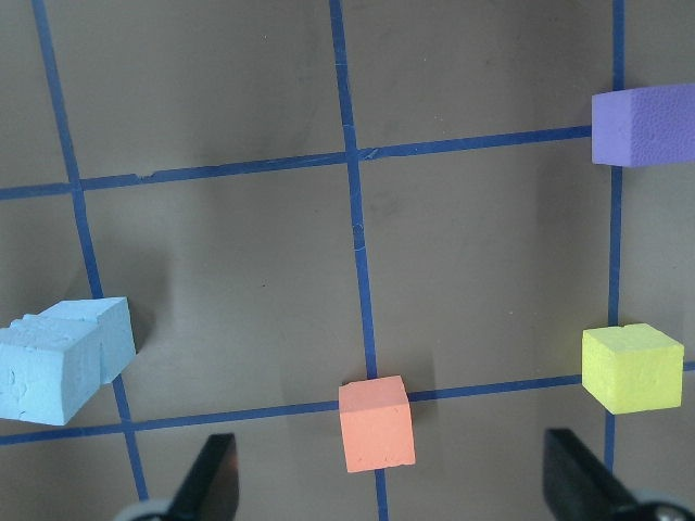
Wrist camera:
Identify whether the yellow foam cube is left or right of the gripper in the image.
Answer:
right
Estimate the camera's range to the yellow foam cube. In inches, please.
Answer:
17.0 inches
